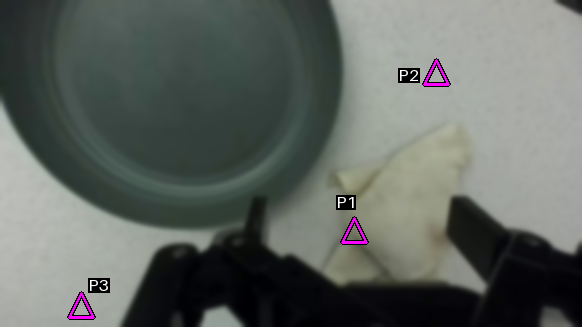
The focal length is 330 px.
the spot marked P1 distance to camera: 0.315 m
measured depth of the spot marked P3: 0.327 m
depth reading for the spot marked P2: 0.304 m
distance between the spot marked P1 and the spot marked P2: 0.164 m
